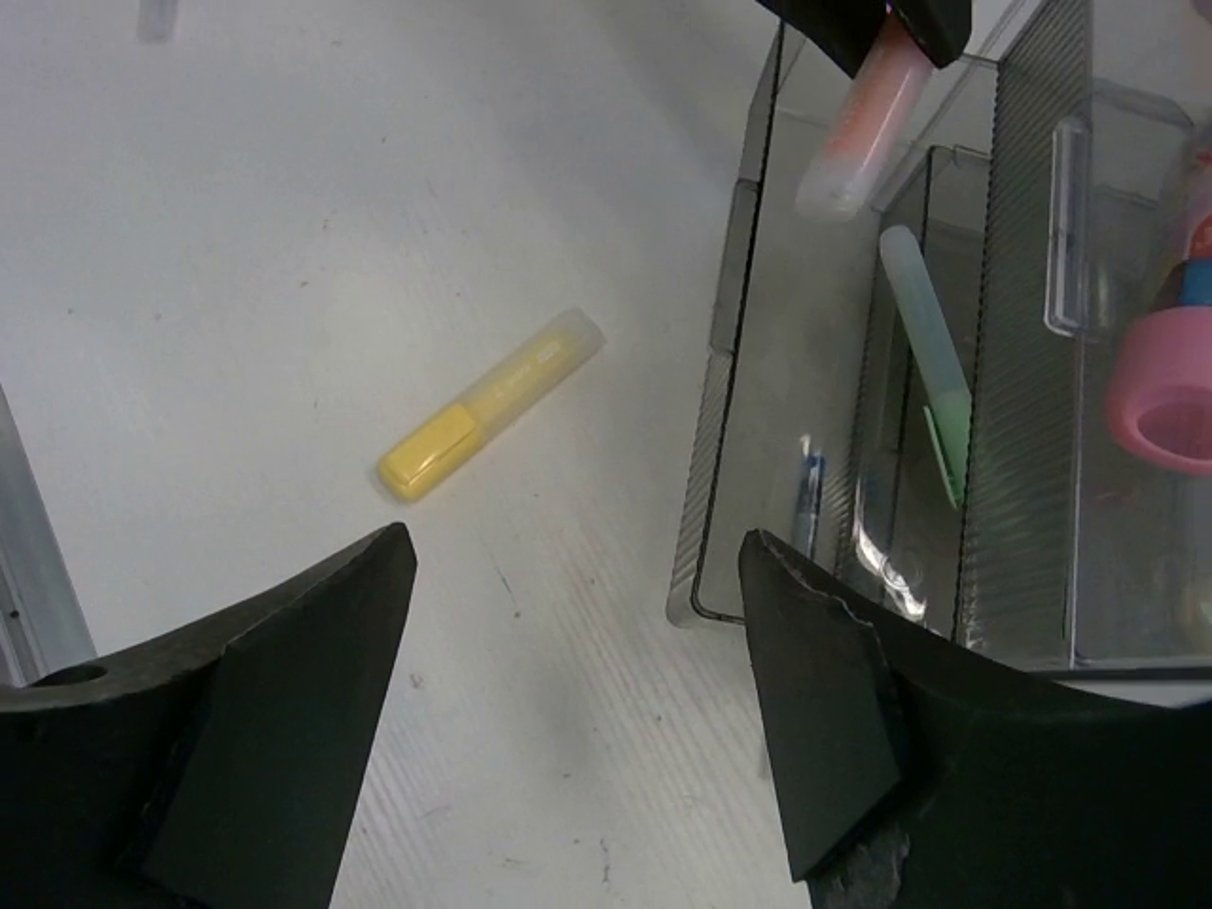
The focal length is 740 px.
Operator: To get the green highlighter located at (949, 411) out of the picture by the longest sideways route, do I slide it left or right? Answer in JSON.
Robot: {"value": "left"}
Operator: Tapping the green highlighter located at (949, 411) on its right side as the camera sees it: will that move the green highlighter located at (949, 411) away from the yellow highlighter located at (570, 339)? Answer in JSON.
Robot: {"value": "no"}
